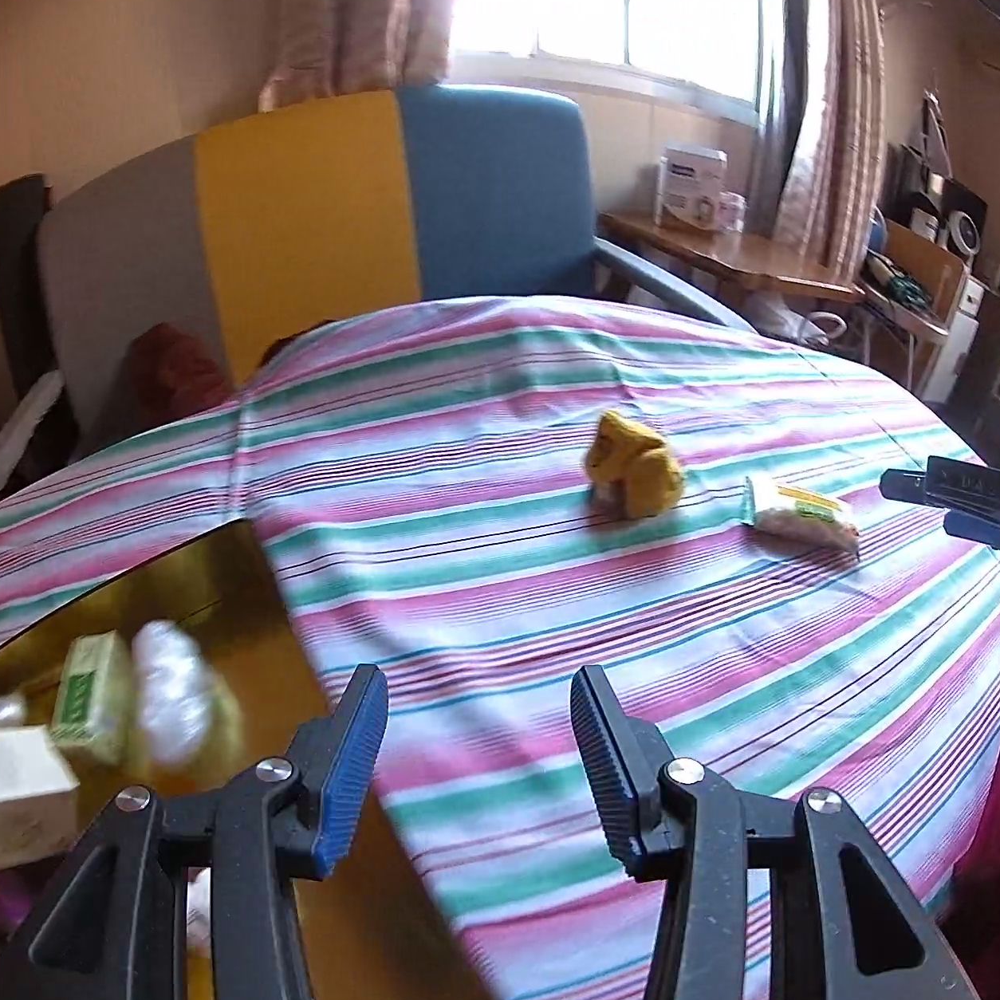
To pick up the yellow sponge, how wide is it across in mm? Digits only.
68
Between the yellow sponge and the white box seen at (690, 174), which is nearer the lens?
yellow sponge
